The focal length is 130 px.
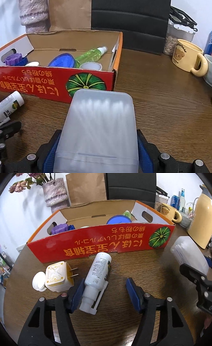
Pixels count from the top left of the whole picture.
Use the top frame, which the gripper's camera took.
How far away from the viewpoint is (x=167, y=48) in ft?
1.311

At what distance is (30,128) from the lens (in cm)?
15.8

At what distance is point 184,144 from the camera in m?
0.150

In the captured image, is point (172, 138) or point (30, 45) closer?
point (172, 138)

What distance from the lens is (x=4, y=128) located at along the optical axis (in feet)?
0.379

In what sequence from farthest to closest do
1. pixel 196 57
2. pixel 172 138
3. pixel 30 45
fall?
pixel 30 45 > pixel 196 57 > pixel 172 138

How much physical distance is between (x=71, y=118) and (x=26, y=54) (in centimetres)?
37.3

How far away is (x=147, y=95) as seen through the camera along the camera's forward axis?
23.2 centimetres

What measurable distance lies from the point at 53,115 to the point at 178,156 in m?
0.195

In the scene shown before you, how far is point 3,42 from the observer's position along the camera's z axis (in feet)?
2.013

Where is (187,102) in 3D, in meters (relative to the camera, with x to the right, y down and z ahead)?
(0.169, 0.030, 0.222)

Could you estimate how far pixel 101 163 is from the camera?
0.074 m

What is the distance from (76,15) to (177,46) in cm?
36.5

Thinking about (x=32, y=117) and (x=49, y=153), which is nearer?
(x=49, y=153)

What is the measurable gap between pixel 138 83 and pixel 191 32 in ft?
0.964

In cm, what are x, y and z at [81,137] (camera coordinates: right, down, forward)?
(-1.8, 3.8, 8.8)

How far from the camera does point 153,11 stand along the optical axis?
1.075ft

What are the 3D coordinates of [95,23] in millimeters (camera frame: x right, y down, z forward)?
(-32, -212, 392)

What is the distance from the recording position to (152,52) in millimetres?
405

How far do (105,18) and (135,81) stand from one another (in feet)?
0.804

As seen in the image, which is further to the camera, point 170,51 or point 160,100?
point 170,51

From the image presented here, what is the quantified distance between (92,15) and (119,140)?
40.5cm

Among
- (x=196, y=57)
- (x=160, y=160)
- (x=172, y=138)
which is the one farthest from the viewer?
(x=196, y=57)
